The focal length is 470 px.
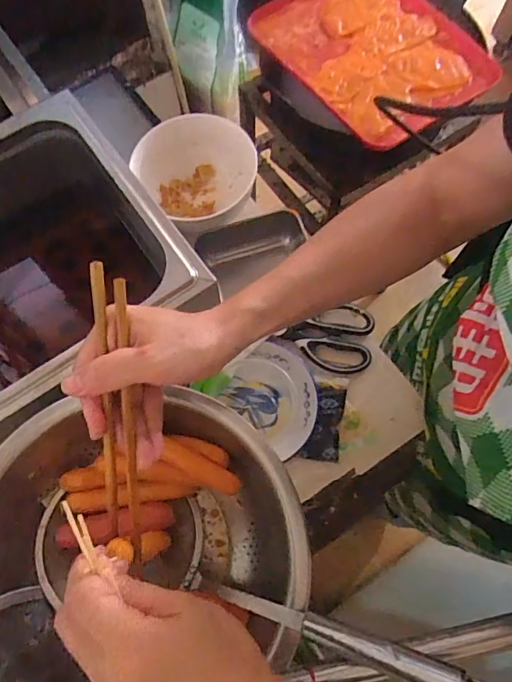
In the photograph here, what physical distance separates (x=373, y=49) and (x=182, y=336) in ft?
2.359

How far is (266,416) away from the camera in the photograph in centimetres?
52.3

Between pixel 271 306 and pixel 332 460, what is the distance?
9.62 inches

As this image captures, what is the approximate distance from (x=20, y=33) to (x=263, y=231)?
3.974 feet

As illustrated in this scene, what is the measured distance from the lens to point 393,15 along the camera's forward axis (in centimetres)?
79.4

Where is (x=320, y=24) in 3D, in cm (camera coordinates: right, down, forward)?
(10.9, -54.1, 80.5)

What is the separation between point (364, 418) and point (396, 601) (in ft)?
2.113

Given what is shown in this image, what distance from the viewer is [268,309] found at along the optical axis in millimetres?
325

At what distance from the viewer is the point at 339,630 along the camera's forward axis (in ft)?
1.017

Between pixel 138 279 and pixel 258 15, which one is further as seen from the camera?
pixel 258 15

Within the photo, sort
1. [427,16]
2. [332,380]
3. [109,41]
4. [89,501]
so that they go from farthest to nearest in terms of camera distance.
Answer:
1. [109,41]
2. [427,16]
3. [332,380]
4. [89,501]

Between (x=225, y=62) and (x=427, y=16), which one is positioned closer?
(x=427, y=16)

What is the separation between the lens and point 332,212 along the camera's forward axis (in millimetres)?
829

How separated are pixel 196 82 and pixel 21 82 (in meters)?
0.825

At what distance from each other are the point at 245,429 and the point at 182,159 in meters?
0.383

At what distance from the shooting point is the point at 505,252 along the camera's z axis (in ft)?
0.923

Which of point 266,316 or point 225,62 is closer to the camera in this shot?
point 266,316

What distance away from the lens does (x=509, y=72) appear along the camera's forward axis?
186.7 centimetres

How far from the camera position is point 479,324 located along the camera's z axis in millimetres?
346

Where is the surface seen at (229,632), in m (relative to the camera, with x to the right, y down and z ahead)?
(-0.015, 0.162, 0.256)

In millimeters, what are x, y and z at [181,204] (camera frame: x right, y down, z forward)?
(-99, -179, 612)

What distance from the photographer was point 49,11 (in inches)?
49.17

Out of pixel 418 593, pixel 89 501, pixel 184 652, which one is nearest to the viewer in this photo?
pixel 184 652
